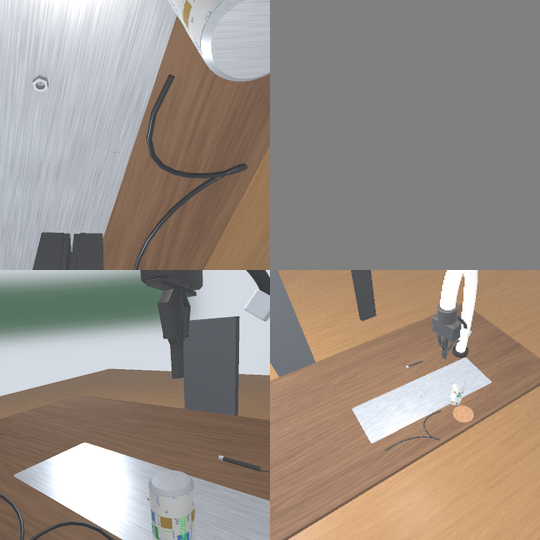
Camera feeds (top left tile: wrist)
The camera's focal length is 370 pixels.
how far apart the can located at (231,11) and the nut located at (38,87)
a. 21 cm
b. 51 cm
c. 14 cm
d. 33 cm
a.
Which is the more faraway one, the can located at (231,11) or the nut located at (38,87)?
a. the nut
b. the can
a.
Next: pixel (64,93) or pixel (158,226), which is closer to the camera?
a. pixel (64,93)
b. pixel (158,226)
a.
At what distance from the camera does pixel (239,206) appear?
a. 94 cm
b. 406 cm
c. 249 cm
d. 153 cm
d.
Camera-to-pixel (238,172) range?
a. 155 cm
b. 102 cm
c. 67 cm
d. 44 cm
d.
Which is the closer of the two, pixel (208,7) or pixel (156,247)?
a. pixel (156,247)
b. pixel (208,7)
b.
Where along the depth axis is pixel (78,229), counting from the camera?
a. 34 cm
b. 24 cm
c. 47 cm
c.
